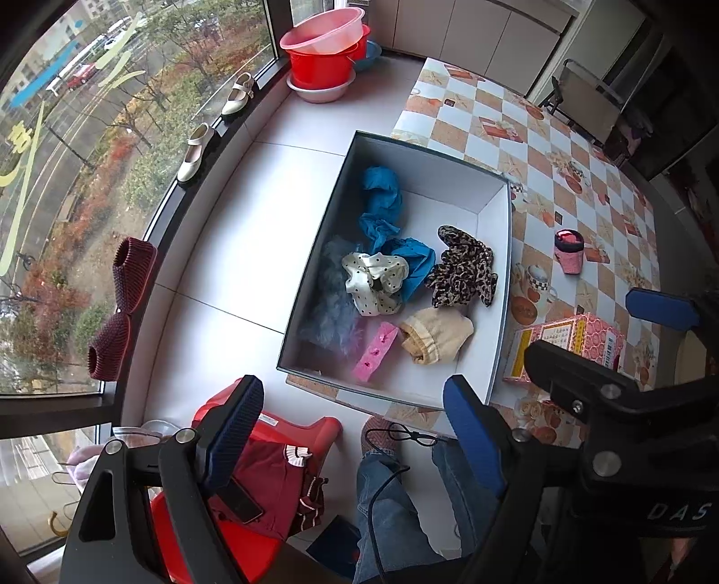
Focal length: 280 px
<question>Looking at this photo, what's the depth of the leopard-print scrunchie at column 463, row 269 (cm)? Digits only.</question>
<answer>28.7</answer>
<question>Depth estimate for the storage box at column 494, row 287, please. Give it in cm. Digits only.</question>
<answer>27.6</answer>
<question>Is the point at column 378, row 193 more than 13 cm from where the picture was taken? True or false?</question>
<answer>true</answer>
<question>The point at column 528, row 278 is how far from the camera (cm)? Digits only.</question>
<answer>36.0</answer>
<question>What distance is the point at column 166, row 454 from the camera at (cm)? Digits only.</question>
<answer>6.1</answer>
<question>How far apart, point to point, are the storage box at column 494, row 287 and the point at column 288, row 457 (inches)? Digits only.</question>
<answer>20.1</answer>
